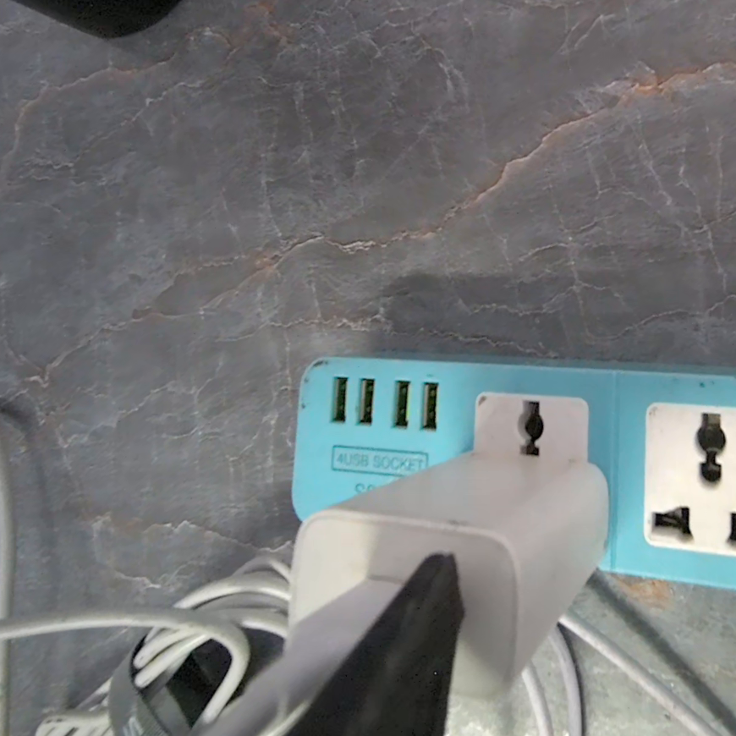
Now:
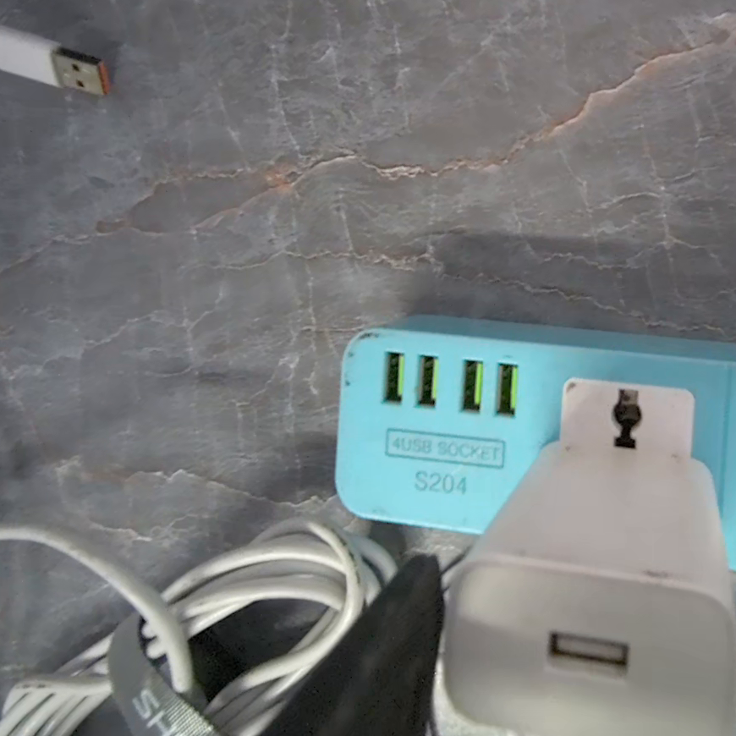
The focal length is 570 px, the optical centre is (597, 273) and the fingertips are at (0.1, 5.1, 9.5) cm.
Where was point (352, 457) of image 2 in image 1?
[305, 473]
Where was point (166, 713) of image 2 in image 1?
out of view
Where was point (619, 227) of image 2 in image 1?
[535, 277]
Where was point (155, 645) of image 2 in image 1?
[142, 674]
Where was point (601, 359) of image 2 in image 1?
[507, 373]
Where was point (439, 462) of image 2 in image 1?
[374, 474]
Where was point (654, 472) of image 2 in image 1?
[542, 469]
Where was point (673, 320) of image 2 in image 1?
[586, 357]
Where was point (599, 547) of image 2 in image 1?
[431, 509]
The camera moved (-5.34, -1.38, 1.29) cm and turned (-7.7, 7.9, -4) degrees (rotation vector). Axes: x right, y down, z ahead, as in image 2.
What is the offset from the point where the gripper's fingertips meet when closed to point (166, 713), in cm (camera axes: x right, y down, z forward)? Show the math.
In image 1: out of view, so can't triangulate
Depth by eye ≈ 16.4 cm
Right of the camera ≈ -12.5 cm
Down from the camera ≈ 11.9 cm
From the fingertips = (right, down, depth) - fingertips = (-12.5, 11.9, 16.4) - (0.1, 5.1, 9.5) = (-12.6, 6.8, 6.9) cm
Between the fingers? no
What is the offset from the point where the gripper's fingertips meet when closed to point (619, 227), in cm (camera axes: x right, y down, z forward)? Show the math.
In image 1: (535, 277)
Lens distortion: small
Without the rotation = (535, 277) rotated by (7.7, -7.9, 4) degrees = (455, 192)
Shift in x = 455 - 619 = -164 px
Pixels from centre = 455 - 597 = -142 px
Depth = (focal length × move right - pixels from centre × move ahead) / shift = (570 × (-5.34) - (-142) × 1.29) / (-164) = (-3043.8 - (-183.18)) / (-164) = -2860.62 / (-164) = 17.4 cm
Right of the camera = (x - centre x) × depth / focal length = (619 - 597) × 17.4 / 570 = 0.7 cm
Down from the camera = (y - centre y) × depth / focal length = (227 - 273) × 17.4 / 570 = -1.4 cm
From the fingertips = (right, down, depth) - fingertips = (0.7, -1.4, 17.4) - (0.1, 5.1, 9.5) = (0.6, -6.5, 7.9) cm
Between the fingers? no
